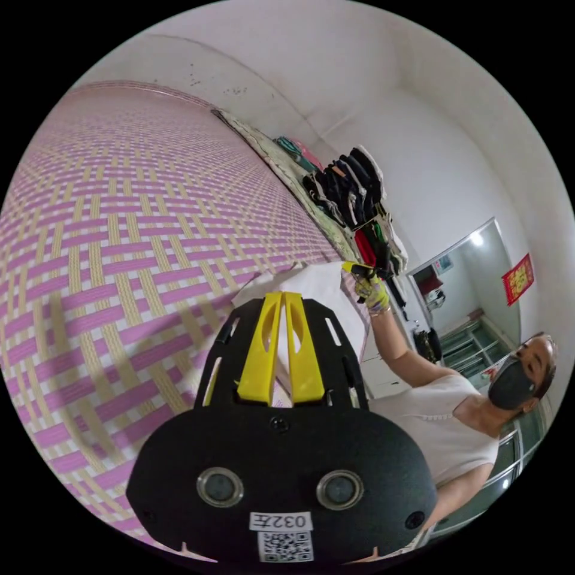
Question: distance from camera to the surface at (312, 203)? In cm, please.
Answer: 83.1

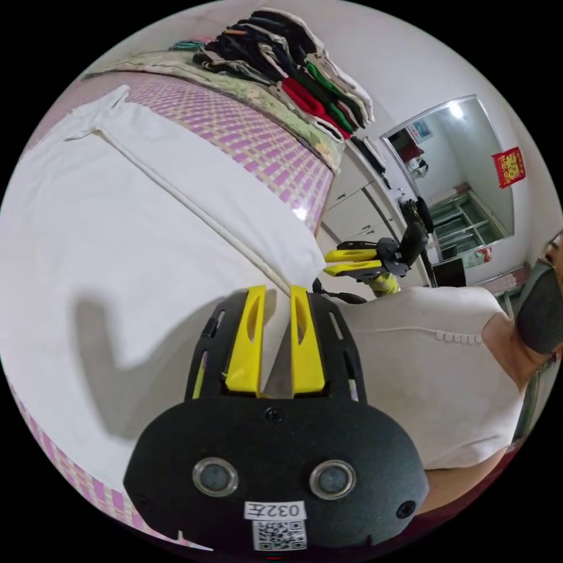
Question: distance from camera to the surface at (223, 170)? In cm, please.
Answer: 17.3

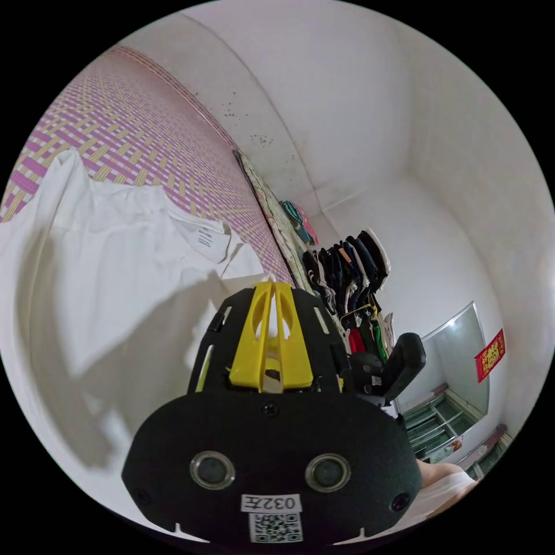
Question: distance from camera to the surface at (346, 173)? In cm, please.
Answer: 167.0

